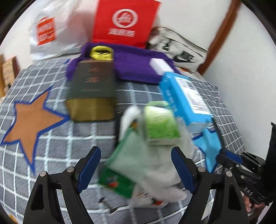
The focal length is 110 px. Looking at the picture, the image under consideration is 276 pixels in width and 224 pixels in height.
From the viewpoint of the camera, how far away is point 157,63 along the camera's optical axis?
12.70 inches

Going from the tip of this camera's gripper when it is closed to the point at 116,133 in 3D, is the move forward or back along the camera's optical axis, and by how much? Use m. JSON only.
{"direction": "forward", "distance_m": 0.048}

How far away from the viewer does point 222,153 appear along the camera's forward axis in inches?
5.71

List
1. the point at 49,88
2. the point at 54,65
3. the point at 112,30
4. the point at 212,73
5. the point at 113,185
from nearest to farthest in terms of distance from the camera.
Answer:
the point at 113,185 → the point at 49,88 → the point at 54,65 → the point at 112,30 → the point at 212,73

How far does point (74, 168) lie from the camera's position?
2.73 inches

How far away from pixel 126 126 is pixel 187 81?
20.3 centimetres

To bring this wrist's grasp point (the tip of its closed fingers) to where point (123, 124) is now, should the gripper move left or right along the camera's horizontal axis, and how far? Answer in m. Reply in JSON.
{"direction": "left", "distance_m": 0.021}

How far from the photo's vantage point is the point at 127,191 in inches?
4.87

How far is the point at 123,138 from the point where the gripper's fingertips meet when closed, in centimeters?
2.9

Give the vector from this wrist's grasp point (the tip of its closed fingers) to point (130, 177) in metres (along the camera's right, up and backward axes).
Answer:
(-0.008, -0.045, -0.001)

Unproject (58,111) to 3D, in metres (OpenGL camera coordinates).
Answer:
(-0.149, 0.017, -0.163)

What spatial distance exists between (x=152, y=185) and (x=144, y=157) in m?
0.045

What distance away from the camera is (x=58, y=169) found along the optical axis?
115 mm

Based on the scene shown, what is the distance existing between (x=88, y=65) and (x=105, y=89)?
0.279 ft

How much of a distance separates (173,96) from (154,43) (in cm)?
32.6

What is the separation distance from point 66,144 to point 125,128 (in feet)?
0.336

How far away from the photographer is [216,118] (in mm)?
296

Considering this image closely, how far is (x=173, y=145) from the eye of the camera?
0.552 ft

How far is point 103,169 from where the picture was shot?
5.43 inches

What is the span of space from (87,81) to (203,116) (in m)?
0.229

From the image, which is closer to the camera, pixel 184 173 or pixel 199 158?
pixel 184 173

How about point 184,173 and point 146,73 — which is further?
point 146,73

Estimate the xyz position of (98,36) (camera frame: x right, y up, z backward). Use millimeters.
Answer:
(-148, 325, -297)

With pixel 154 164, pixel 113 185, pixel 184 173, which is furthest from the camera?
pixel 154 164

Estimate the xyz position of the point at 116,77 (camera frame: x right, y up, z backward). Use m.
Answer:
(-0.049, 0.104, -0.242)

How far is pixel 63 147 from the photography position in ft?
0.448

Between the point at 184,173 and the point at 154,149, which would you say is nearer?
the point at 184,173
